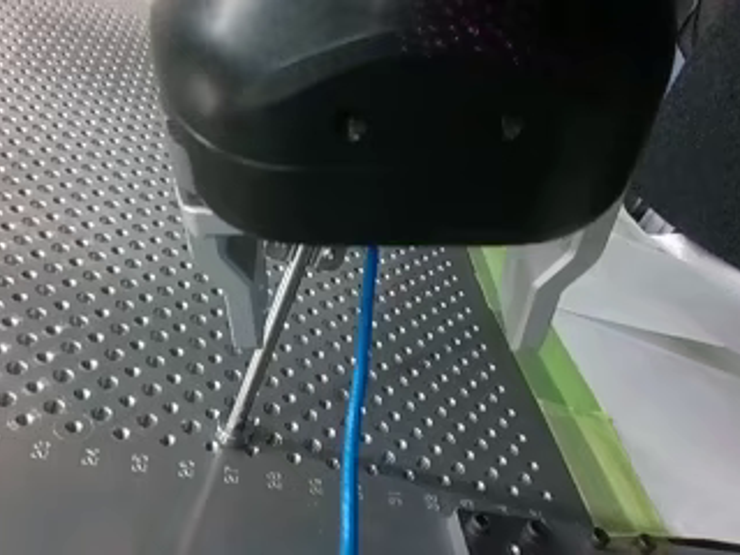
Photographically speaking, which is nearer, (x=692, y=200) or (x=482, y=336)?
(x=482, y=336)

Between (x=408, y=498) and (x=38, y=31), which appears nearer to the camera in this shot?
(x=408, y=498)

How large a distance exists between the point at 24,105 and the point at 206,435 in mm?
329

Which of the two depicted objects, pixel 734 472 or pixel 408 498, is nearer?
pixel 408 498

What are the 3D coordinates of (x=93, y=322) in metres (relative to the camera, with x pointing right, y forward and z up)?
(-0.141, 0.353, -0.023)

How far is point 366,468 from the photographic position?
0.344 metres

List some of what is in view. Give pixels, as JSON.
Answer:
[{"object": "blue cable", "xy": [357, 382]}]

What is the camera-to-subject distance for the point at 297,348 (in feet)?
1.306

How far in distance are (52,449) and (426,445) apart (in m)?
0.185

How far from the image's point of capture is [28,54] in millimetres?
582

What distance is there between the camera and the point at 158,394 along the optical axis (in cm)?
33.1

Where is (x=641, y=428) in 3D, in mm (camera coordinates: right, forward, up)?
(176, 465, -99)

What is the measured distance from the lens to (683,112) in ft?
2.924

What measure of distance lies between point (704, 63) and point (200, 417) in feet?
2.643

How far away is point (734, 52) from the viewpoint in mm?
842

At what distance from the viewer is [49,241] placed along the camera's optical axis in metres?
0.393

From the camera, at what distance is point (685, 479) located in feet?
1.437

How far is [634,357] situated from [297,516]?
0.336m
